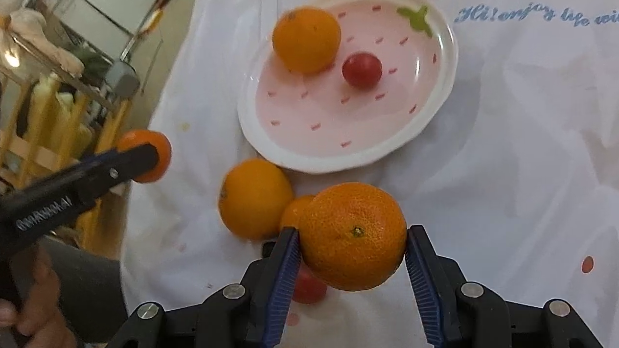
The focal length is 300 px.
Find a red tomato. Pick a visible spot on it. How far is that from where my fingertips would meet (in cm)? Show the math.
Where the fingertips would meet: at (355, 241), depth: about 12.9 cm
Red tomato: at (360, 67), depth: about 23.3 cm
Ahead = object depth - fingertip depth = 23.3 - 12.9 = 10.4 cm
Right of the fingertips: about 0.5 cm
Down from the fingertips: about -10.9 cm
Total distance = sqrt(ahead^2 + right^2 + down^2) = sqrt(10.4^2 + 0.5^2 + (-10.9)^2) = 15.1 cm
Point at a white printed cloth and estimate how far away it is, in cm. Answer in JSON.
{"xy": [586, 164], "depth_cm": 15.9}
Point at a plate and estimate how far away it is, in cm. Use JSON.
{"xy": [314, 125], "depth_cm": 25.7}
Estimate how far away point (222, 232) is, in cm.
23.3
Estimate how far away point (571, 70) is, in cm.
18.0
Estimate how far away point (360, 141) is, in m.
0.229
